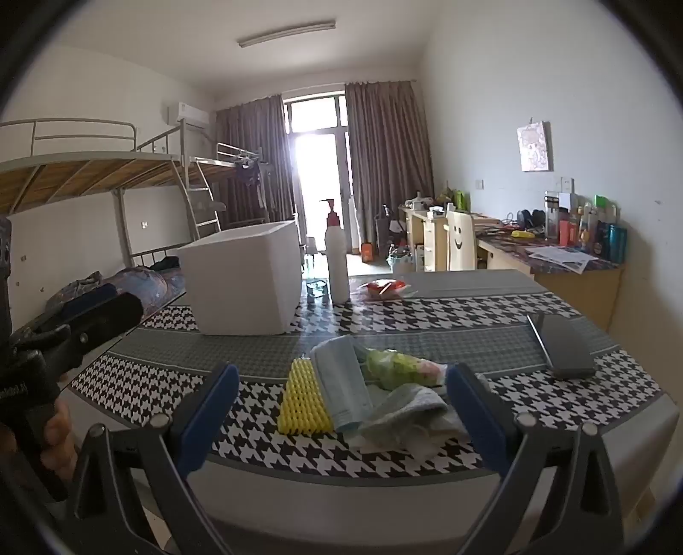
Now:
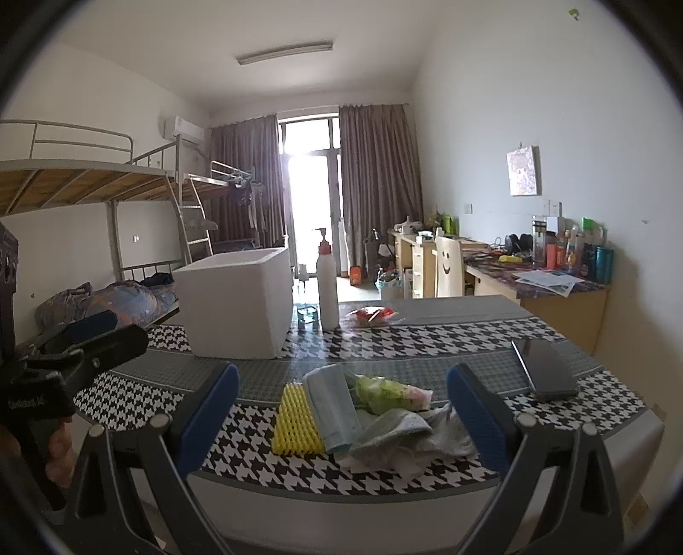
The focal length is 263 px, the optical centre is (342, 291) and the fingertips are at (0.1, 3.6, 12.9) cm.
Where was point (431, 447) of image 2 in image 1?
[446, 426]
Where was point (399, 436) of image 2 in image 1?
[412, 413]
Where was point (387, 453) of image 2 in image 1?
[400, 431]
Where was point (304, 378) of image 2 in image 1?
[312, 353]
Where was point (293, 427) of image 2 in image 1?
[301, 404]
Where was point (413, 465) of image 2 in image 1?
[427, 445]
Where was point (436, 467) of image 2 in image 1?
[450, 447]
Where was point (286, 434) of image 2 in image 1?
[293, 412]
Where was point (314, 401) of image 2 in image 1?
[322, 377]
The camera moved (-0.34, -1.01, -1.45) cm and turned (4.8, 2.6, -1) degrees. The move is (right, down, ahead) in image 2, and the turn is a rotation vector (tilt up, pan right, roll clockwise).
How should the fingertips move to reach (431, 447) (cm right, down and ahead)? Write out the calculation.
Same point in image 1: (446, 426)
Lens distortion: too large to triangulate
Depth ~ 18.5 cm
Right of the camera ~ 7.6 cm
Down from the camera ~ 13.4 cm
From the fingertips = (right, down, depth) - fingertips = (7.6, 13.4, 18.5) - (0.1, 3.6, 12.9) = (7.5, 9.8, 5.6) cm
If I closed now, would that point be between the fingertips? no
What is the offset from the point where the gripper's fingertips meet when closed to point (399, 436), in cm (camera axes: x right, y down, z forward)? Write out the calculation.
Same point in image 1: (412, 413)
Lens distortion: too large to triangulate
Depth ~ 19.0 cm
Right of the camera ~ 4.7 cm
Down from the camera ~ 12.1 cm
From the fingertips = (right, down, depth) - fingertips = (4.7, 12.1, 19.0) - (0.1, 3.6, 12.9) = (4.6, 8.5, 6.1) cm
If I closed now, would that point be between the fingertips? no
